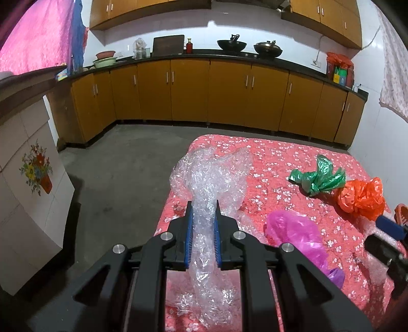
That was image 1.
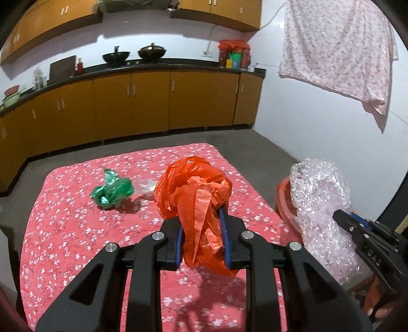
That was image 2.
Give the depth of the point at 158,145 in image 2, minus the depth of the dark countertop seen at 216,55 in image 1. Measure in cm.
30.9 cm
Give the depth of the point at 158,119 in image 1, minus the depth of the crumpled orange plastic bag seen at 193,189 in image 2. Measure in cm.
152.1 cm
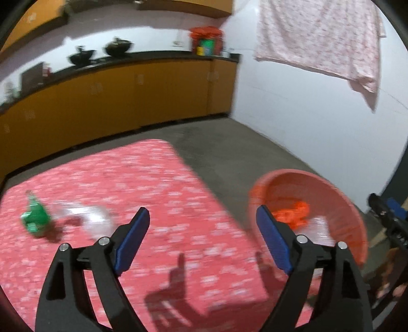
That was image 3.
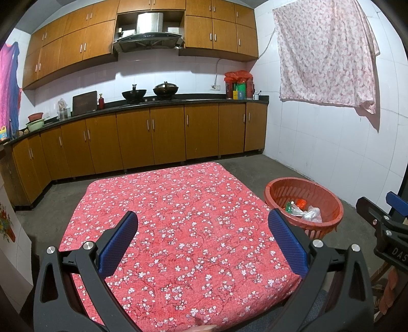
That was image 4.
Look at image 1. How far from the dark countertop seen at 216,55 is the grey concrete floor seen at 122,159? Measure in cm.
120.4 cm
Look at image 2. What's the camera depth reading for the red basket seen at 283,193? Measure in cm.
32.5 cm
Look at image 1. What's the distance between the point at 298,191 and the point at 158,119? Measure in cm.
162.2 cm
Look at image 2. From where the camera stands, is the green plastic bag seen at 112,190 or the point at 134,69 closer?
the green plastic bag seen at 112,190
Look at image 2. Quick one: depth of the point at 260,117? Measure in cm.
188.1 cm
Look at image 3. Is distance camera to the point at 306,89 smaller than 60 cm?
no
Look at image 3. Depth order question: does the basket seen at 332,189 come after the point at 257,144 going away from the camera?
no
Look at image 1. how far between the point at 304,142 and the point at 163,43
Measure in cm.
204.1 cm
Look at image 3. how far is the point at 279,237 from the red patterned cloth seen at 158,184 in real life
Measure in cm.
21.6 cm
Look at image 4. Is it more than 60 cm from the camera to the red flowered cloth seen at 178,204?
no
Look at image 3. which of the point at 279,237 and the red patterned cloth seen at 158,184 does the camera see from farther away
the red patterned cloth seen at 158,184
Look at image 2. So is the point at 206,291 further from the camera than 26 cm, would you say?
no
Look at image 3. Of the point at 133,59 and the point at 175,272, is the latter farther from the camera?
no
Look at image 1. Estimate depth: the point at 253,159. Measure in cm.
32.0 cm
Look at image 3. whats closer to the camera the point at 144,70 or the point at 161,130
the point at 144,70
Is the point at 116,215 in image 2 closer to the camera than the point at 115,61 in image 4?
yes
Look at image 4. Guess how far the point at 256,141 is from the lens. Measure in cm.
208.4 cm
